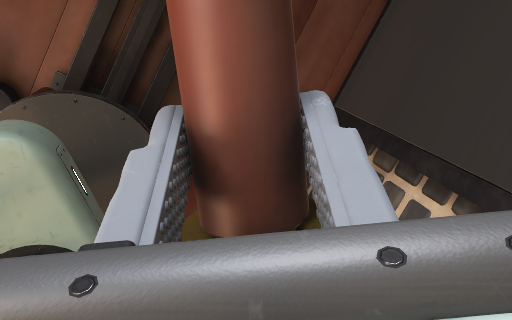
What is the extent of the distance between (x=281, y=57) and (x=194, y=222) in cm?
7.2

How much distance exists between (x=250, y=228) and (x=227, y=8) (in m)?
0.07

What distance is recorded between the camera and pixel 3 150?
0.49 metres

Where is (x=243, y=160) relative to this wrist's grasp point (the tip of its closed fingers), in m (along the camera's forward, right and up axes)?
(-0.029, 0.000, -0.014)

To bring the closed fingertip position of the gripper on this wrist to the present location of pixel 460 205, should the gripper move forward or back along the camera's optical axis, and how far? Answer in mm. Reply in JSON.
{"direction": "forward", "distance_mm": 586}

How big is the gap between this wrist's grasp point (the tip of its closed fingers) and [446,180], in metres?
0.70

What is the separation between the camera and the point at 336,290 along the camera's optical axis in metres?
0.07

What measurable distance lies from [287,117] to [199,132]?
2.8 centimetres

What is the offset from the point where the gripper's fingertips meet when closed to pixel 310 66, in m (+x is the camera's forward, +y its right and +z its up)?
(1.088, 0.159, 0.252)

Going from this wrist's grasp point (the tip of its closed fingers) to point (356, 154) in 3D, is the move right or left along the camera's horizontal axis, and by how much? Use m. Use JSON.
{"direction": "right", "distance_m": 0.031}

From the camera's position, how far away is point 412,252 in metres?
0.07

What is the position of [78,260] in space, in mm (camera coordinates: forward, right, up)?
(77, -31, -18)

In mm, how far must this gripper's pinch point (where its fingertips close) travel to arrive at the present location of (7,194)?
444

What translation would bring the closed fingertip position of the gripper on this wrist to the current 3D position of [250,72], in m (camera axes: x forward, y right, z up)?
(-0.035, 0.002, 0.011)

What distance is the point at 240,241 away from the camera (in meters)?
0.08

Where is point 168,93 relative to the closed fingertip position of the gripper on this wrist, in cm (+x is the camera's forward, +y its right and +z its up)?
(102.2, -23.2, 16.5)

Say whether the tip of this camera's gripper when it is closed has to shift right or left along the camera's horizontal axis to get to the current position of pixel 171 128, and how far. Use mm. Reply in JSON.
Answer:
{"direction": "left", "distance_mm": 23}

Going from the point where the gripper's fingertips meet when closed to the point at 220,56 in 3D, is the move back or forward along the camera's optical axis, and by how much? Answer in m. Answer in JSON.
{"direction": "back", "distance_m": 0.036}

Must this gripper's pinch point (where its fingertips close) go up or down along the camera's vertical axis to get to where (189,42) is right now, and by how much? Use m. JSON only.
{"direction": "up", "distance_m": 0.021}

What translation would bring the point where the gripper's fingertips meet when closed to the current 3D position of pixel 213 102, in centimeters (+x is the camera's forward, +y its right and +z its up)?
(-3.2, -0.9, 0.3)
